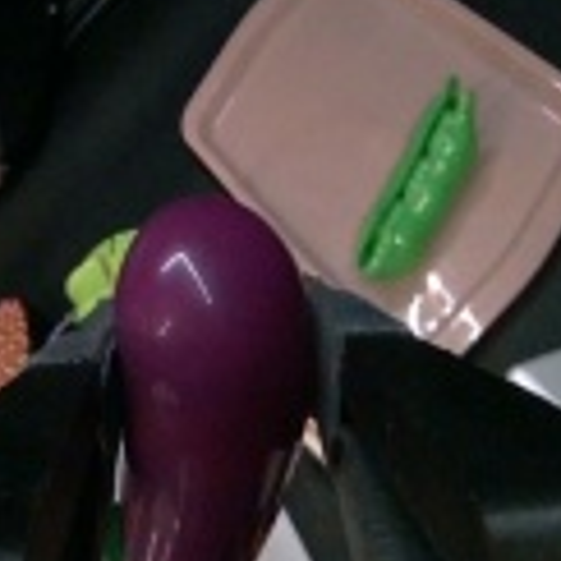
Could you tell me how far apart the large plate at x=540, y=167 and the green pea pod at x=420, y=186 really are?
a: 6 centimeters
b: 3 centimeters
a
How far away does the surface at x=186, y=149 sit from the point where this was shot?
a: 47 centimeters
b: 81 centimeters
a
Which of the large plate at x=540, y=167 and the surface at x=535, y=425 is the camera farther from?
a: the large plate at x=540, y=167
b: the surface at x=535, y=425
a
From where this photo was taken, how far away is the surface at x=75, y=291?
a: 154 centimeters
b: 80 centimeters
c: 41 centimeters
c
